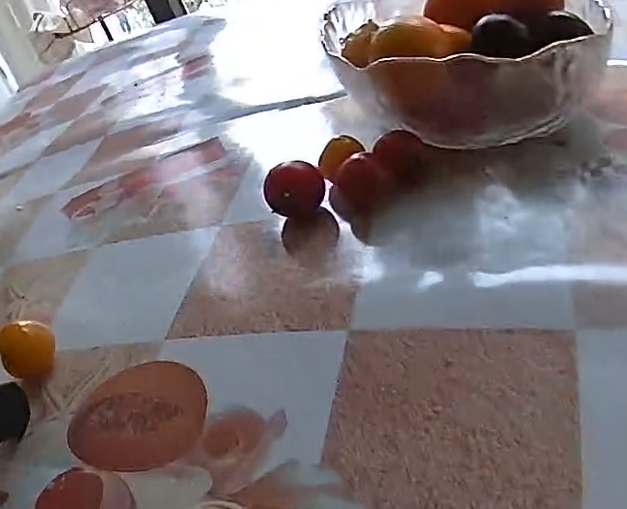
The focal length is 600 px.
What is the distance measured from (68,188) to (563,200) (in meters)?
0.269

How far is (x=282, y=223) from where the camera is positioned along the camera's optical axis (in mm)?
234

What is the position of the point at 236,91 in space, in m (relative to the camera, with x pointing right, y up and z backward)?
(-0.047, 0.104, -0.365)

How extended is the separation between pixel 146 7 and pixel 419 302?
1.865 m

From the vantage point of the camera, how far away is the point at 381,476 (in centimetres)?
13.7

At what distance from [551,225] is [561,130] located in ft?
0.224

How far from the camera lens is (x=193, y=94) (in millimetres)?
385

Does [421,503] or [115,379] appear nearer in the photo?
[421,503]

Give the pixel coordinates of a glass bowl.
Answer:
(465, 83)

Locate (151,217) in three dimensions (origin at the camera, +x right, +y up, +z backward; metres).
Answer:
(-0.074, 0.019, -0.272)

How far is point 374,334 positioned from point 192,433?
0.061 m

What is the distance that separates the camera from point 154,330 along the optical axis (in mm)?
207

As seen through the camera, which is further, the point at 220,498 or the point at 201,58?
the point at 201,58

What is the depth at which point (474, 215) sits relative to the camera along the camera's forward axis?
20.6cm

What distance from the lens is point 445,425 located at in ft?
0.471

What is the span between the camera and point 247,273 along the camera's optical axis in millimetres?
215

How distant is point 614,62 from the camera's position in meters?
0.279

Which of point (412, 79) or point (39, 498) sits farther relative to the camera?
point (412, 79)
